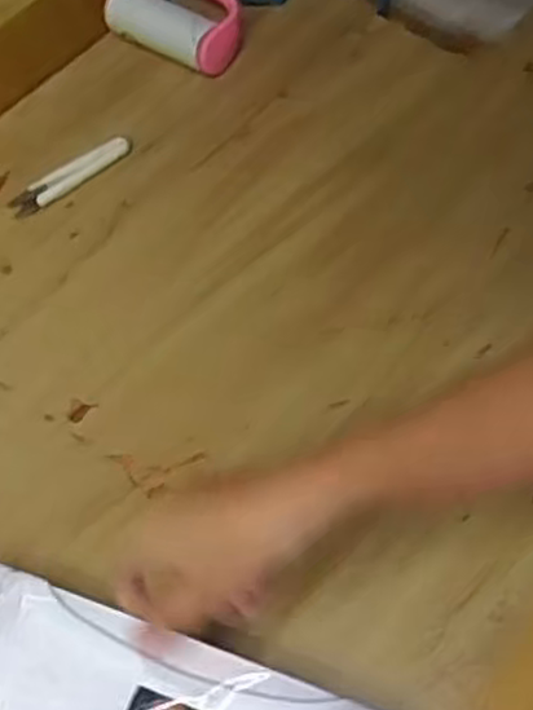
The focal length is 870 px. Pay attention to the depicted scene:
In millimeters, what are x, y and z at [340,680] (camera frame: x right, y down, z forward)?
(41, 177, 474)

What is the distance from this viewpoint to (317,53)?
703mm

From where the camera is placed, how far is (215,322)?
601 mm

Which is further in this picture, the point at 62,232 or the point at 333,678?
the point at 62,232

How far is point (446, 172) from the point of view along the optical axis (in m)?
0.629

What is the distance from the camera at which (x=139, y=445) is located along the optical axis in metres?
0.561

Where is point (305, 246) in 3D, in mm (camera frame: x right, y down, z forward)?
(29, -78, 623)

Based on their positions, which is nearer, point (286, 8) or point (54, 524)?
point (54, 524)

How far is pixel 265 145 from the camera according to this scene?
2.201 feet

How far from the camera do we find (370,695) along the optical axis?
0.469 meters

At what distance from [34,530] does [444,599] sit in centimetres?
25.2

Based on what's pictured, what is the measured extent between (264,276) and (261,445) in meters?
0.133

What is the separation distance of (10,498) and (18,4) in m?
0.400

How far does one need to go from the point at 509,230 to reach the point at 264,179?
187 millimetres

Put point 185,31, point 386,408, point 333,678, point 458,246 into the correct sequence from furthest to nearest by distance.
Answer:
1. point 185,31
2. point 458,246
3. point 386,408
4. point 333,678

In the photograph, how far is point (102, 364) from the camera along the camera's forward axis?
23.44 inches

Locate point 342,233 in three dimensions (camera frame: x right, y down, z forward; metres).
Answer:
(0.055, -0.088, 0.623)

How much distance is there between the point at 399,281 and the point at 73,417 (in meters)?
0.238

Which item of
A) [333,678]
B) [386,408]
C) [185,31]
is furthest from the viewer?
[185,31]

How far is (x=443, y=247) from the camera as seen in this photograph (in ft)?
1.991

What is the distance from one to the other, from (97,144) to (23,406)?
224mm

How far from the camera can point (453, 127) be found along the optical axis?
2.122 feet

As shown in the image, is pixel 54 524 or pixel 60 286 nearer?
pixel 54 524
